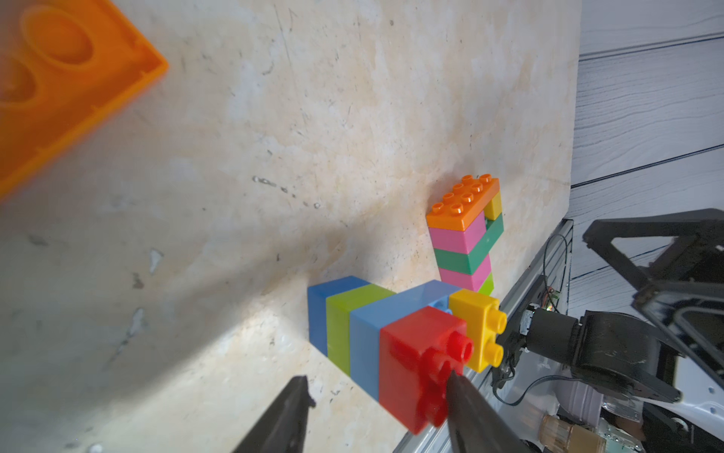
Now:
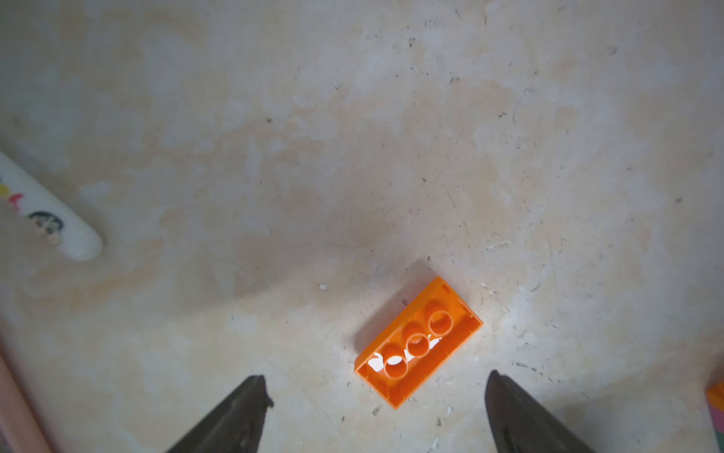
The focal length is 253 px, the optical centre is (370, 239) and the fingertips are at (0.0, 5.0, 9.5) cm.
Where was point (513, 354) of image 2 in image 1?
[253, 166]
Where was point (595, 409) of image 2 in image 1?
[354, 238]
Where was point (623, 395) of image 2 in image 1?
[375, 221]
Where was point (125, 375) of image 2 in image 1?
out of view
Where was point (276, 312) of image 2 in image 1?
out of view
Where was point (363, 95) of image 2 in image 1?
out of view
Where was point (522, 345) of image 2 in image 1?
[265, 155]
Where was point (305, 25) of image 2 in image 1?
out of view
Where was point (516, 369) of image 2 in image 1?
[260, 188]
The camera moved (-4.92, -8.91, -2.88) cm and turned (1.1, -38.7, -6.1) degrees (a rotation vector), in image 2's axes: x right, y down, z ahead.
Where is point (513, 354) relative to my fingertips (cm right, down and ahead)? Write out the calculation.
Match in image 1: (253, 166)
Lens distortion: small
With the camera's turn undone = (253, 166) rotated by (-1.1, 38.7, 6.1) degrees = (440, 173)
Parallax in y = 173 - 354 = -181 px
Pixels from centre = 173 - 239 = -66 px
Depth = (focal length · move down - pixels from centre · move ahead) / parallax = (253 · (-8.91) - (-66) · (-2.88)) / (-181) = (-2254.23 - 190.08) / (-181) = -2444.31 / (-181) = 13.5 cm
Right of the camera ≈ 7.6 cm
Down from the camera ≈ 5.7 cm
Offset = (right, down, depth) - fingertips = (7.6, 5.7, 13.5) - (0.0, 5.0, 9.5) = (7.6, 0.7, 4.0) cm
Would closing now pinch that exact spot? no
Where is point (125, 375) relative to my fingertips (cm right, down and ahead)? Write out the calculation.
Match in image 1: out of view, so can't triangulate
Depth by eye ≈ 13.6 cm
Right of the camera ≈ -13.2 cm
Down from the camera ≈ 6.8 cm
Offset = (right, down, depth) - fingertips = (-13.2, 6.8, 13.6) - (0.0, 5.0, 9.5) = (-13.2, 1.8, 4.1) cm
Would closing now pinch that exact spot? no
